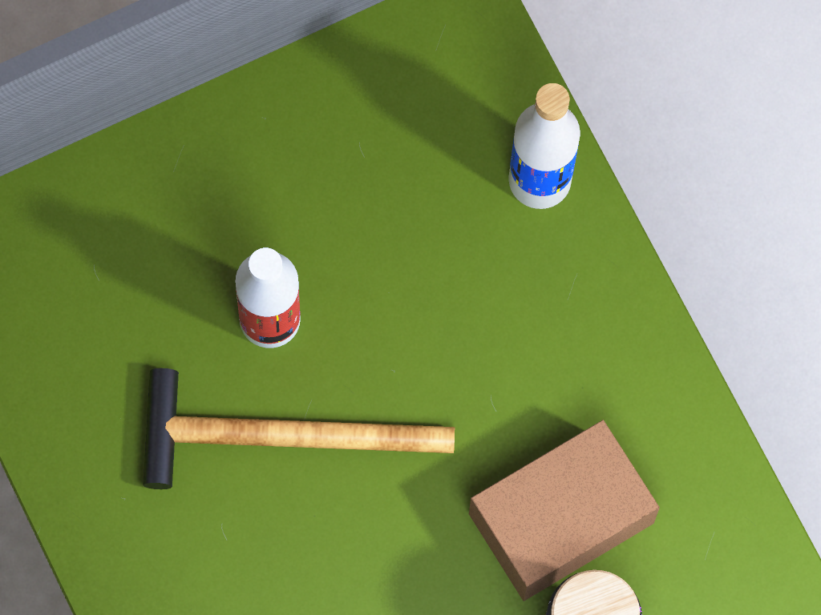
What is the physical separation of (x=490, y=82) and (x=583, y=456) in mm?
402

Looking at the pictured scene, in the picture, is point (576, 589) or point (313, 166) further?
point (313, 166)

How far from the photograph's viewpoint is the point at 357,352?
3422mm

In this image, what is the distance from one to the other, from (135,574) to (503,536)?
1.134 feet

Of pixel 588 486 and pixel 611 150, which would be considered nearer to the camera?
pixel 588 486

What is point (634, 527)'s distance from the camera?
333.5 cm

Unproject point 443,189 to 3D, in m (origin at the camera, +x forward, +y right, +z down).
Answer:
(3.468, 0.032, -0.113)

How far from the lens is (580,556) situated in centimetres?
331.1

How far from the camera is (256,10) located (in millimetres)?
3381

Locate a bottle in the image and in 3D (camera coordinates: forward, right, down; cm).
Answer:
[544,150], at (331.6, 12.3, -14.4)

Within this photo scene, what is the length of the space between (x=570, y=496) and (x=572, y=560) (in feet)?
0.195

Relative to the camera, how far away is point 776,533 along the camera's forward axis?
133.05 inches

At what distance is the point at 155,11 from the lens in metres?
3.271

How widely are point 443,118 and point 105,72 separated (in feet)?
1.138

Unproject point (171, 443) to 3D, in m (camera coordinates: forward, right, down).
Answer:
(3.374, -0.222, 0.126)

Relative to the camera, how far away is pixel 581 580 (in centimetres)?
321.2

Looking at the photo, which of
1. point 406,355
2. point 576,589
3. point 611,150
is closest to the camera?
point 576,589

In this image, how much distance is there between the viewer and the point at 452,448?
337.6 centimetres
